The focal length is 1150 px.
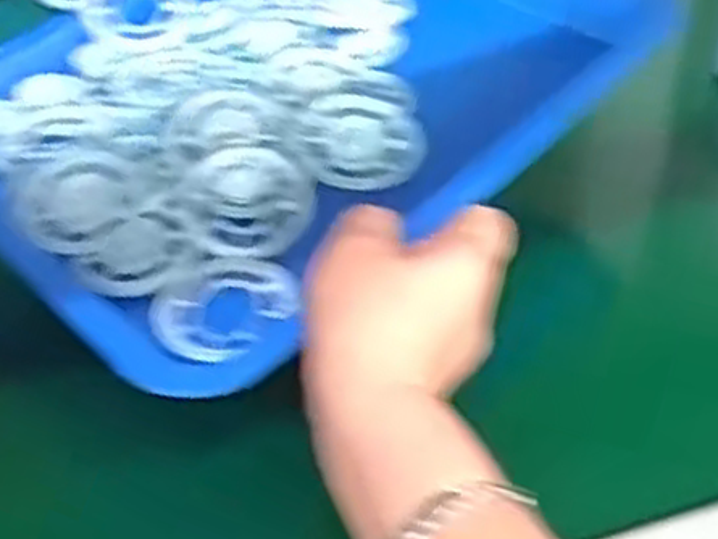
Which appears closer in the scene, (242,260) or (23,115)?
(242,260)

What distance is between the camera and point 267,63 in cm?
58.8

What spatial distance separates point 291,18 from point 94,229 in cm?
17.8

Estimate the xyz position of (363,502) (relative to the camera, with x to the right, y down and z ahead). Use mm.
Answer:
(1, 81, 403)

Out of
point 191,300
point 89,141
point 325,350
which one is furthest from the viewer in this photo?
point 89,141

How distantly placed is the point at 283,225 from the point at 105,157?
9.9 centimetres

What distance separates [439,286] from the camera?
0.45 metres

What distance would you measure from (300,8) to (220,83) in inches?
2.97

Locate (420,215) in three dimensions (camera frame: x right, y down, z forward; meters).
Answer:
(0.026, -0.023, 0.486)

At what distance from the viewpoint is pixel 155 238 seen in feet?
1.71

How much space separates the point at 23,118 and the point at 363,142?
17.7cm

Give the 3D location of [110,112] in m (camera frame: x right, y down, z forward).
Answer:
(-0.127, -0.080, 0.578)

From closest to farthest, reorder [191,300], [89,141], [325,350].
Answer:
[325,350] < [191,300] < [89,141]

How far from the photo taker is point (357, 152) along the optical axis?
21.56 inches

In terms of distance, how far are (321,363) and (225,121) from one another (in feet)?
0.56

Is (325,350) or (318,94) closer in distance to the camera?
(325,350)

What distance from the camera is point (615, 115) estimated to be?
66.8cm

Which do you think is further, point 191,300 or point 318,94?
point 318,94

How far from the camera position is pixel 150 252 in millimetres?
518

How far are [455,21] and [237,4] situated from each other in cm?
12.2

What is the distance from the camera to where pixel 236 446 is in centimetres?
55.0

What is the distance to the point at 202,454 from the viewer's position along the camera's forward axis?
1.806ft

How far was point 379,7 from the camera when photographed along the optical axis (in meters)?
0.63
